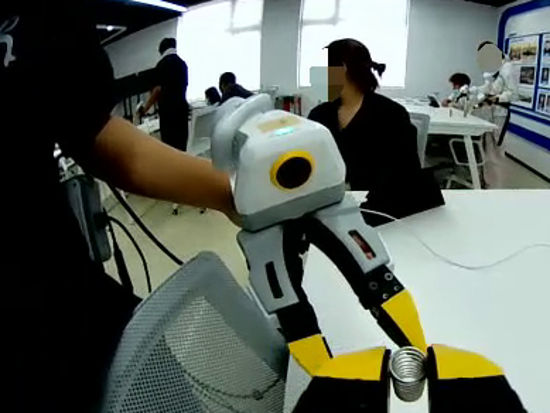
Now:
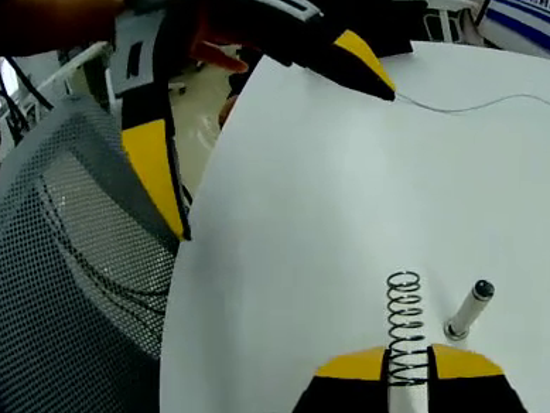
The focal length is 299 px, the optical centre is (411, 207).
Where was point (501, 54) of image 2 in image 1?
[520, 195]
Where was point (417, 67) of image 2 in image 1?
[449, 222]
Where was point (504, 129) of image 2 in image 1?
[517, 278]
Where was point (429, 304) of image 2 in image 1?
hidden
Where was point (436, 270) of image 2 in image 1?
hidden
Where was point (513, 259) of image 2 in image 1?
[518, 377]
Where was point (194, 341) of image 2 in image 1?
out of view
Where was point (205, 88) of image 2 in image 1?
hidden
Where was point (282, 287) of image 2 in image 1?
hidden
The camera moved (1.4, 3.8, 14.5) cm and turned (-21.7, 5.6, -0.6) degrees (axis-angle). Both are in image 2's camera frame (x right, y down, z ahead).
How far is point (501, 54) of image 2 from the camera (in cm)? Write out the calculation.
In image 1: (520, 195)
Lens distortion: too large to triangulate
Depth: about 67.8 cm
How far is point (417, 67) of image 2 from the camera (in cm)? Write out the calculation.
In image 1: (449, 222)
Lens distortion: too large to triangulate
Depth: about 51.2 cm
